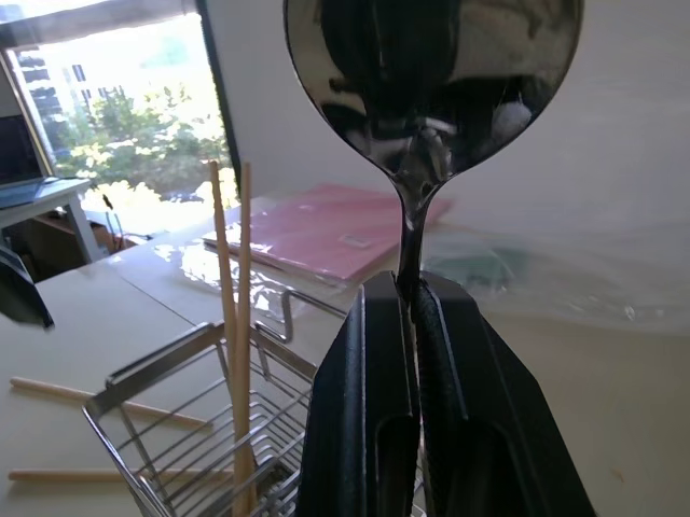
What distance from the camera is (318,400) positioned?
6.4cm

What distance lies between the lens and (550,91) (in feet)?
0.30

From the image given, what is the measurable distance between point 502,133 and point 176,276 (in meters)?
0.63

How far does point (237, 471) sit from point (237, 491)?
10 millimetres

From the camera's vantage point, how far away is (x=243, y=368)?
24.5 cm

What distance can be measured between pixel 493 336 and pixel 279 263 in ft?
1.85

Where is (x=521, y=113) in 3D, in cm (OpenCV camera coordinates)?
(4.0, -3.2, 9.3)

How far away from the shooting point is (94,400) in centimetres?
21.1

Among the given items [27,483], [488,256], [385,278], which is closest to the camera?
[385,278]

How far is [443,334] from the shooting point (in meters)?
0.07

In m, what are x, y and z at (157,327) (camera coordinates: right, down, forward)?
(-0.224, 0.088, 0.526)

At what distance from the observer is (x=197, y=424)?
34.4 centimetres

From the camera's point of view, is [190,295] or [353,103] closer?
[353,103]

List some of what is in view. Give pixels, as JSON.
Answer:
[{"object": "spoon", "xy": [431, 85]}]

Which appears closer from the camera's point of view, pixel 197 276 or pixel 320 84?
pixel 320 84

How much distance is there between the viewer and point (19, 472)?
0.34 m

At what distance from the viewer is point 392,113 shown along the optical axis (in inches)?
3.80

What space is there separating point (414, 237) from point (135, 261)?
2.349ft
